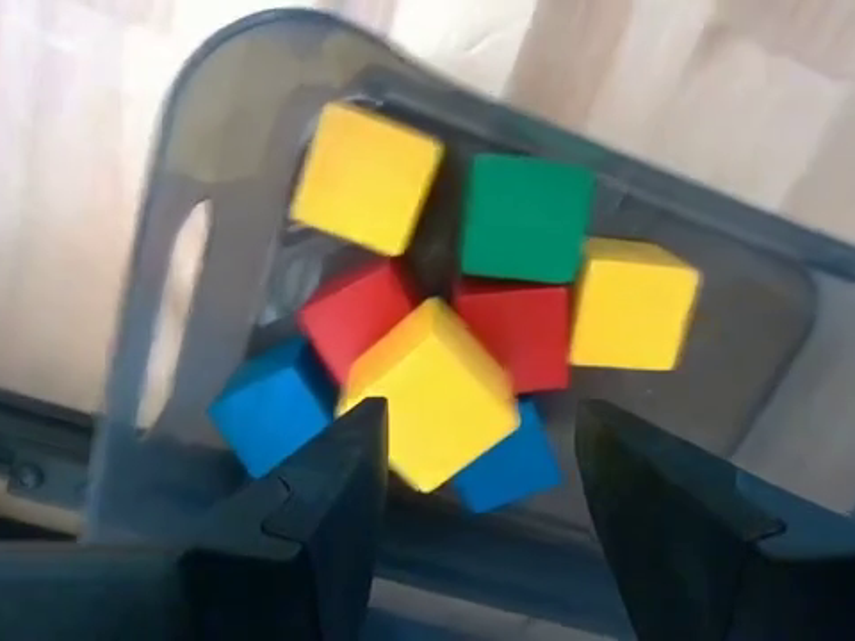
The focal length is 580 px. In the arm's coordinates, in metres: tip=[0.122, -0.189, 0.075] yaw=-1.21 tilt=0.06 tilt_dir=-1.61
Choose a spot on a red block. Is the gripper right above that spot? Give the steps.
Red block: at (515, 312)
Spot straight below the gripper: (458, 360)
Offset right in the image ≈ 0.016 m
Offset up in the image ≈ 0.006 m
Image right, in the arm's axes = (cos(yaw), sin(yaw)) = (cos(-1.21), sin(-1.21)) = (0.353, -0.936)
Image up, in the arm's axes = (-sin(yaw), cos(yaw)) = (0.936, 0.353)
Move = offset right × image right + offset up × image up = 0.016 × (0.353, -0.936) + 0.006 × (0.936, 0.353) = (0.011, -0.013) m
Goal = tip + move = (0.122, -0.189) + (0.011, -0.013) = (0.133, -0.202) m
Distance to move = √(0.011² + (-0.013)²) = 0.017 m
Lined up (within 0.02 m)? 0.017 < 0.02, so yes
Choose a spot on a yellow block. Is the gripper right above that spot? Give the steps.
Yellow block: at (373, 159)
Spot straight below the gripper: (458, 360)
Offset right in the image ≈ -0.019 m
Offset up in the image ≈ 0.045 m
Image right, in the arm's axes = (cos(yaw), sin(yaw)) = (cos(-1.21), sin(-1.21)) = (0.353, -0.936)
Image up, in the arm's axes = (-sin(yaw), cos(yaw)) = (0.936, 0.353)
Move = offset right × image right + offset up × image up = -0.019 × (0.353, -0.936) + 0.045 × (0.936, 0.353) = (0.035, 0.034) m
Goal = tip + move = (0.122, -0.189) + (0.035, 0.034) = (0.157, -0.155) m
Distance to move = √(0.035² + 0.034²) = 0.049 m
Lined up (within 0.02 m)? 0.049 ≥ 0.02, so no
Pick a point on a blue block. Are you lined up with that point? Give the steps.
Blue block: at (512, 472)
Spot straight below the gripper: (458, 360)
Offset right in the image ≈ 0.019 m
Offset up in the image ≈ -0.047 m
Image right, in the arm's axes = (cos(yaw), sin(yaw)) = (cos(-1.21), sin(-1.21)) = (0.353, -0.936)
Image up, in the arm's axes = (-sin(yaw), cos(yaw)) = (0.936, 0.353)
Move = offset right × image right + offset up × image up = 0.019 × (0.353, -0.936) + (-0.047) × (0.936, 0.353) = (-0.037, -0.034) m
Goal = tip + move = (0.122, -0.189) + (-0.037, -0.034) = (0.085, -0.223) m
Distance to move = √((-0.037)² + (-0.034)²) = 0.050 m
Lined up (within 0.02 m)? 0.050 ≥ 0.02, so no
